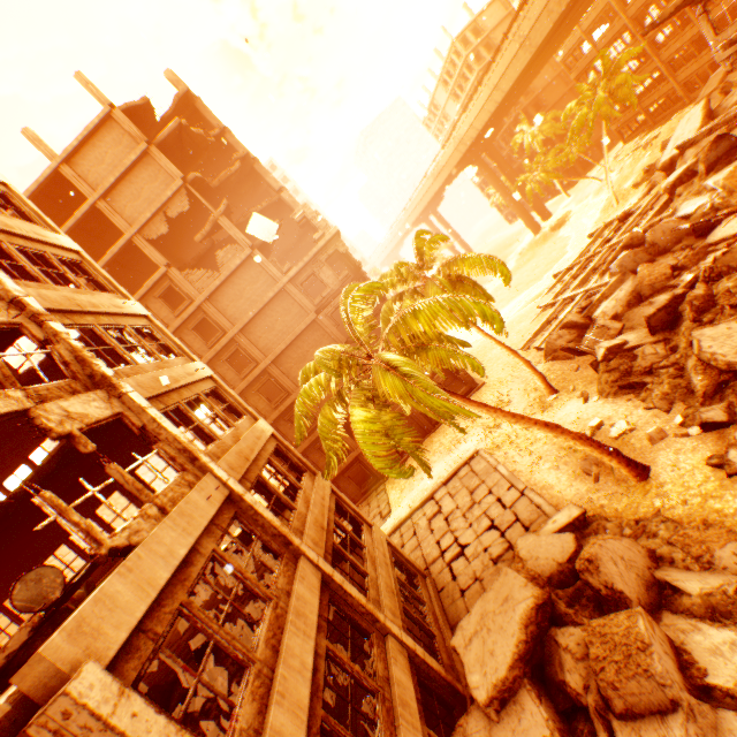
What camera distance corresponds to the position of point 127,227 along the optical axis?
24953mm

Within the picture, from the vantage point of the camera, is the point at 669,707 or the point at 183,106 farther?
the point at 183,106

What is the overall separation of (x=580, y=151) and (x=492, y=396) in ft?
134

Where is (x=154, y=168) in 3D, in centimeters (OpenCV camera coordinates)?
(-1440, -1347, 2484)

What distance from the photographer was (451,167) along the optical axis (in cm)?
5950

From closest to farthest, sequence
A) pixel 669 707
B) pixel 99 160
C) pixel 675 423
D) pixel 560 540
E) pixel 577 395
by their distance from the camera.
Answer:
1. pixel 669 707
2. pixel 560 540
3. pixel 675 423
4. pixel 577 395
5. pixel 99 160

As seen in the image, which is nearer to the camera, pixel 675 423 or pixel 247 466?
pixel 247 466

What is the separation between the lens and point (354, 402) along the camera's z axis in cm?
1146

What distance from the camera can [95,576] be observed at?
1384cm

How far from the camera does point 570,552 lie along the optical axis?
10.1 metres

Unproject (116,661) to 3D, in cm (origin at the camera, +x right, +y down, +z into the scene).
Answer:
(-301, 351, 441)

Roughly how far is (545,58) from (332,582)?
5847cm

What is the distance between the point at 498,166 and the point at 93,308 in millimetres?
66807

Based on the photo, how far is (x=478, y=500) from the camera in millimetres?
16516

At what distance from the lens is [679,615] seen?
742cm

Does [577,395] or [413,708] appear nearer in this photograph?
[413,708]

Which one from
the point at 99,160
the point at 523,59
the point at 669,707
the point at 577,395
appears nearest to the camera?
the point at 669,707

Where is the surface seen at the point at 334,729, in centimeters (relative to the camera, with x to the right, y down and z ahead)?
(-56, 596, 609)

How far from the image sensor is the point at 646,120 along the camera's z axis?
47.4m

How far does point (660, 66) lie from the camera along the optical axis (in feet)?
137

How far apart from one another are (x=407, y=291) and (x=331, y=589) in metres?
15.6

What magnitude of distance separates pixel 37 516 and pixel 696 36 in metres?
63.8

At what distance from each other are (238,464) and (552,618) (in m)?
8.46
